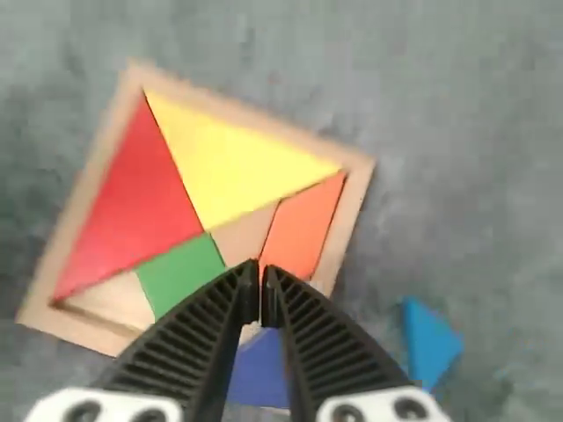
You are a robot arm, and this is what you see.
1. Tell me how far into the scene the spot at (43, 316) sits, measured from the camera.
About 163 millimeters
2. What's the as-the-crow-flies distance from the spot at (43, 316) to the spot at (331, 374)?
About 133 millimeters
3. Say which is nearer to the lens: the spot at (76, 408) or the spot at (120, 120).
The spot at (76, 408)
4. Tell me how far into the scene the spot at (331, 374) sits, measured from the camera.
About 83 millimeters
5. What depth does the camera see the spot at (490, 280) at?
About 190 millimeters
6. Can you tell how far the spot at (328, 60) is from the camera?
About 194 millimeters
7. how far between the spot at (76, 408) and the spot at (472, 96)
About 206 millimeters
